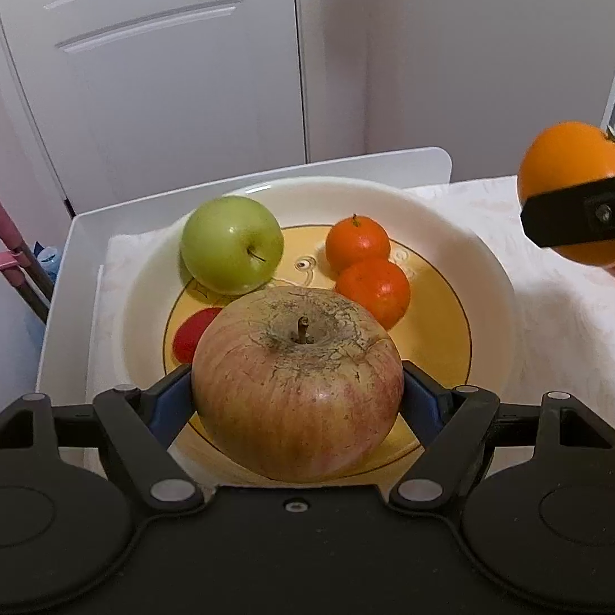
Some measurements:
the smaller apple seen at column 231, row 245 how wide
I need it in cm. approximately 5.4 cm
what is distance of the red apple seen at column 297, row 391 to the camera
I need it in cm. approximately 10.8 cm
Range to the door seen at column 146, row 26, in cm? approximately 85.5 cm
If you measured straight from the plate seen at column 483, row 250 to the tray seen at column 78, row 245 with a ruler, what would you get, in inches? approximately 9.5 in
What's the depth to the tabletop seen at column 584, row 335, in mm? approximately 207 mm
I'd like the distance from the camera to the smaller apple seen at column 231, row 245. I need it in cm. approximately 20.5 cm
